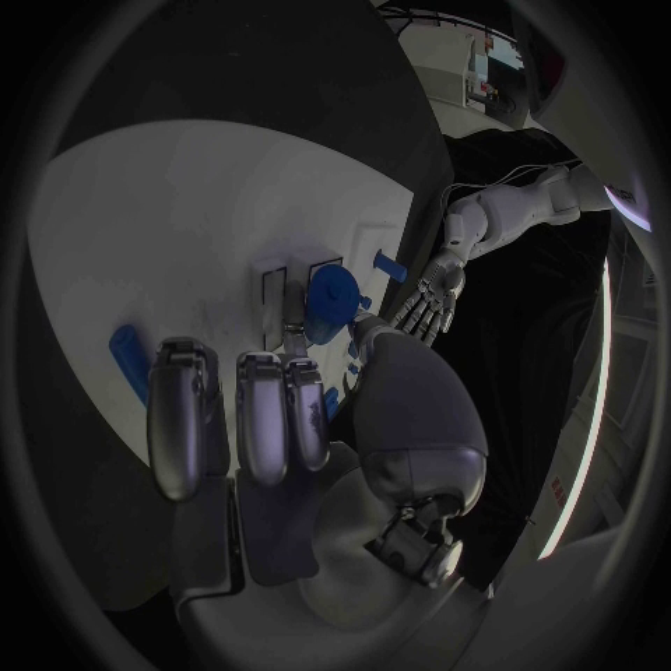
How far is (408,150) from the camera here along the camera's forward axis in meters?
0.19

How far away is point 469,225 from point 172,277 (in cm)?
45.0

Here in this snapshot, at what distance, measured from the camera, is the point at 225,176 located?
72mm

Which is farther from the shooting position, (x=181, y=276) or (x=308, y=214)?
(x=308, y=214)

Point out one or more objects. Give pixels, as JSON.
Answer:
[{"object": "blue cylinder", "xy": [127, 357]}]

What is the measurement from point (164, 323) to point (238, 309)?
4.6 centimetres

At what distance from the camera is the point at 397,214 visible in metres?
0.24

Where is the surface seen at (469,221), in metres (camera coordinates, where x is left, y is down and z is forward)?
(-0.283, -0.184, 0.296)

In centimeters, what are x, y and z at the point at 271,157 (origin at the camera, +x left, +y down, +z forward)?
(3.2, -7.9, 8.4)

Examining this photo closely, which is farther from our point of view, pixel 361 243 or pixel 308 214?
pixel 361 243

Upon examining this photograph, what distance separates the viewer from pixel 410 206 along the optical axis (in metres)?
0.27

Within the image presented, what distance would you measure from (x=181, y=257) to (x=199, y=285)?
0.02 metres

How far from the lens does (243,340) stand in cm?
12.5

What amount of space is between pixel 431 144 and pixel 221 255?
0.35 meters

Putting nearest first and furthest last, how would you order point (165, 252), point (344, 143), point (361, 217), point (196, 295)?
point (165, 252)
point (196, 295)
point (344, 143)
point (361, 217)

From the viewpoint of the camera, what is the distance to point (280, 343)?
145mm

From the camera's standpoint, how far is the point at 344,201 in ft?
0.48

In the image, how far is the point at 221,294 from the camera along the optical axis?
0.10 m
